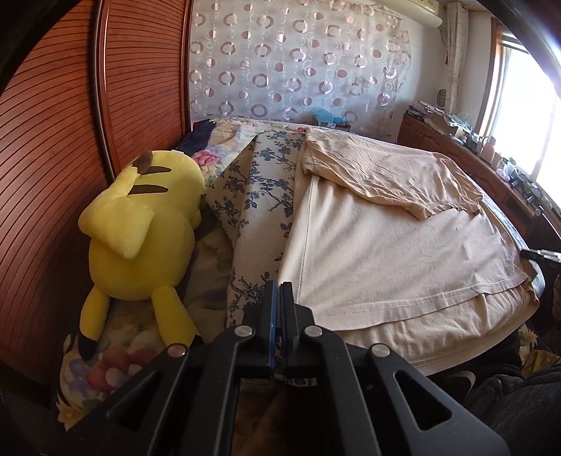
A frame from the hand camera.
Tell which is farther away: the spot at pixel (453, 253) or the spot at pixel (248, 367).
The spot at pixel (453, 253)
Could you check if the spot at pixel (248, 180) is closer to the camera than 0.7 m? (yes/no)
Yes
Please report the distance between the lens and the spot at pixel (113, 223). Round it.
0.26 m
